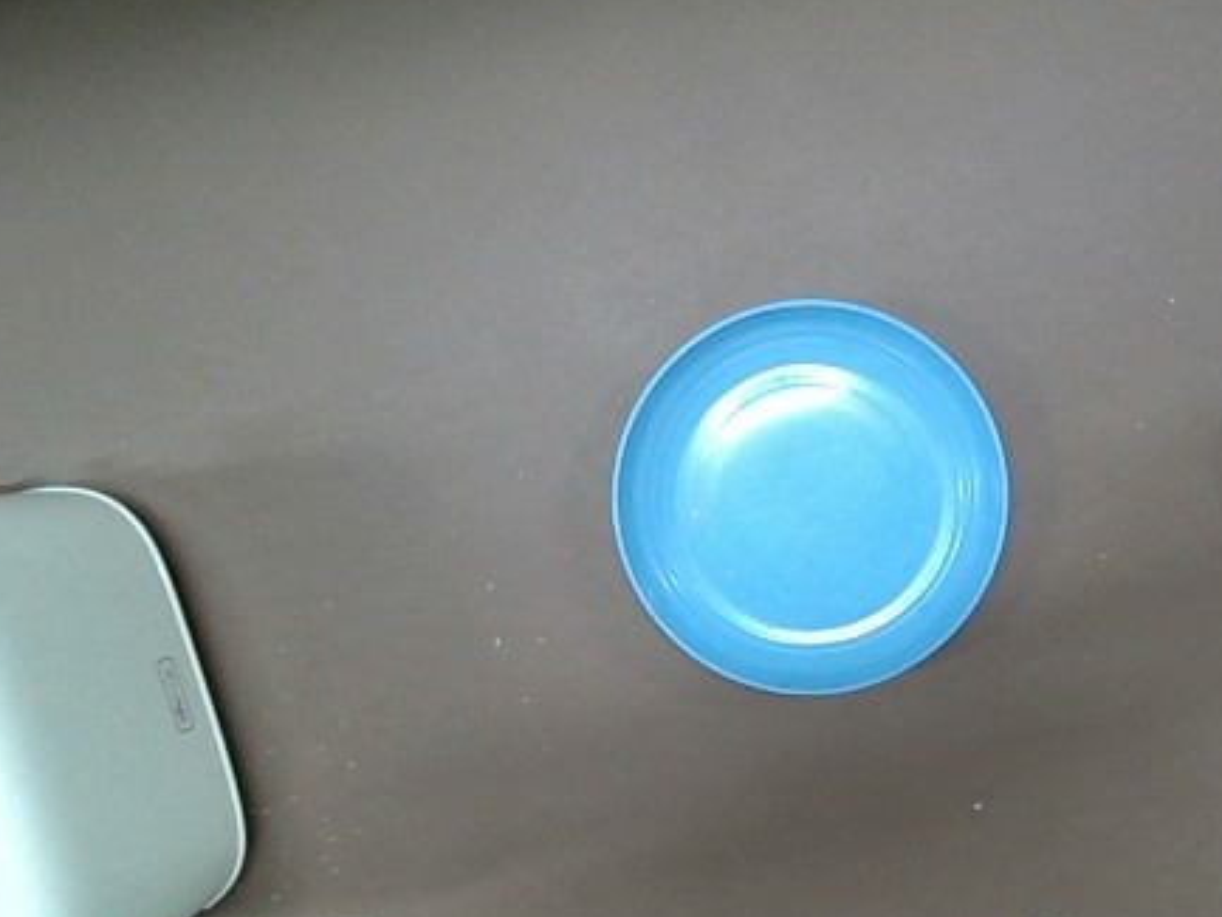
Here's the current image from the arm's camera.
Q: Moving the toaster toward the blue plate at pixel (808, 483): is that a move to the left or to the right in this view?
Options: left | right
A: right
Q: Is the blue plate at pixel (808, 483) too wide relative to a 9 cm gripper opening?
Options: Yes | No
A: Yes
Q: With the toaster as the fixed target, is the blue plate at pixel (808, 483) moved down or up in the image?
Options: up | down
A: down
